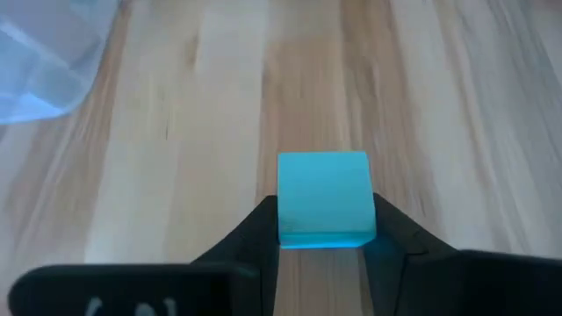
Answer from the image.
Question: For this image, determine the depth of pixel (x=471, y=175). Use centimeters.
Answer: Close to 11.1 cm.

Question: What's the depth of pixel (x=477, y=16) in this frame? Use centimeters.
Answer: Roughly 13.7 cm from the viewpoint.

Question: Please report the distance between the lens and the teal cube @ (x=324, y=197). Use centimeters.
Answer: The teal cube @ (x=324, y=197) sits about 9.0 cm away.

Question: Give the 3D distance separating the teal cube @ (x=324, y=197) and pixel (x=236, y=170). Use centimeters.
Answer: ~5.9 cm

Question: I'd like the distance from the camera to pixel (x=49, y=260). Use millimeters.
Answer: Looks like 142 mm.

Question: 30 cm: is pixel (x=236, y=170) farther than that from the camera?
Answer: Nope

